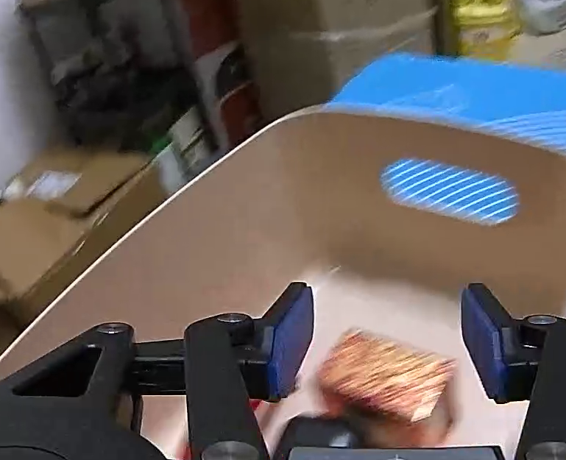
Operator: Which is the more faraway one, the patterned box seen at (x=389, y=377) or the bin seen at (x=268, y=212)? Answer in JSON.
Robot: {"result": "bin"}
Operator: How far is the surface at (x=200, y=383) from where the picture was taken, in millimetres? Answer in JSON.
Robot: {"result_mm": 80}
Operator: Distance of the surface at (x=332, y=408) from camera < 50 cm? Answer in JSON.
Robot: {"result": true}
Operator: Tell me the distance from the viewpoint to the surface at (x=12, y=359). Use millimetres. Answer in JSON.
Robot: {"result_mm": 224}
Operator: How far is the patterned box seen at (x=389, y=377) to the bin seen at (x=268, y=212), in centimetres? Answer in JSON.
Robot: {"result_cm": 13.3}
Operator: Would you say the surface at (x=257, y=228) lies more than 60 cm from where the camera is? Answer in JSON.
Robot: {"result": false}
